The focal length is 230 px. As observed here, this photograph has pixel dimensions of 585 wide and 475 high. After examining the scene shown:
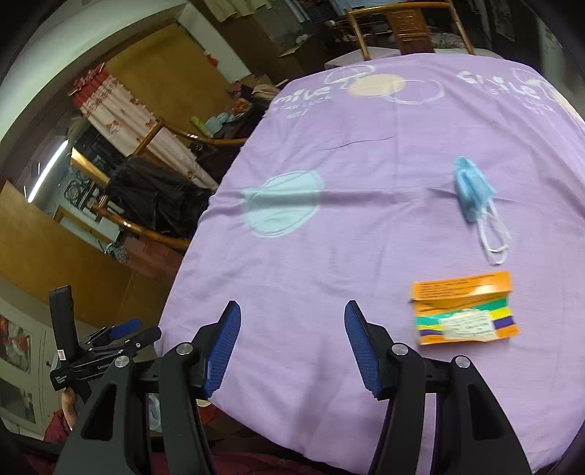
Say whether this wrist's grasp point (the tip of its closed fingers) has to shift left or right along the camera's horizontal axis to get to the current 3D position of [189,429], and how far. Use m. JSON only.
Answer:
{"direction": "left", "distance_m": 0.030}

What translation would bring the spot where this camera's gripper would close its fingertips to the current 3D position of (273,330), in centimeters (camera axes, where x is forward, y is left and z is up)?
(13.5, 2.7, -6.4)

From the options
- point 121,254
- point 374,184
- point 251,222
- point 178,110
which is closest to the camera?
point 374,184

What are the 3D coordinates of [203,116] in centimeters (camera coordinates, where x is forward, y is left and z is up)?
(177.6, 87.7, 127.0)

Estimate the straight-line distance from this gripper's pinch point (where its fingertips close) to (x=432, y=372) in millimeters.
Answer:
83

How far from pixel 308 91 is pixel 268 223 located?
497 millimetres

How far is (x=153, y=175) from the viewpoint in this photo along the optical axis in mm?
785

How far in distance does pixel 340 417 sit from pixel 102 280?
67.02 inches

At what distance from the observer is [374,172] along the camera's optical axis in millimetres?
305

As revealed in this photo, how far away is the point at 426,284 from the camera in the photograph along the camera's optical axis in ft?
0.63

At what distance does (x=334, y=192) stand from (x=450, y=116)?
0.27 metres

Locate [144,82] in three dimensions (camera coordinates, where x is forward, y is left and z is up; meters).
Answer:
(1.171, 1.254, 1.394)

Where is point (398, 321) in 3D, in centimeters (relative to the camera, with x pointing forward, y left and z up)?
(20.1, -10.4, -7.3)

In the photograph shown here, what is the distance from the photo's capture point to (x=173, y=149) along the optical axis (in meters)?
1.56

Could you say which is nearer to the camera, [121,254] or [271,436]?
[271,436]

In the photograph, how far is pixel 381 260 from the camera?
0.24m

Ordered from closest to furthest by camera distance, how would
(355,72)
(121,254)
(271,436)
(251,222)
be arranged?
(271,436) → (251,222) → (355,72) → (121,254)

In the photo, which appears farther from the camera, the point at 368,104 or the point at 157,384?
the point at 368,104

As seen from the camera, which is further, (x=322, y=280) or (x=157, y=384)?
(x=322, y=280)

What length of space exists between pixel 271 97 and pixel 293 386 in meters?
1.55

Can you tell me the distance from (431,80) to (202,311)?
27.15 inches

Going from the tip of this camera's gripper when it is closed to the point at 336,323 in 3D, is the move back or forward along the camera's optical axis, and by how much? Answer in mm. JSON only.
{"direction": "forward", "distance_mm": 103}

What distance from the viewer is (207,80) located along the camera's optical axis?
5.614 ft

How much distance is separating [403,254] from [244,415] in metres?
0.27

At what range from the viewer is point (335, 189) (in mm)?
308

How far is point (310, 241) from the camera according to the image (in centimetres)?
30.2

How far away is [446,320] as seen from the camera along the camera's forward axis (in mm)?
169
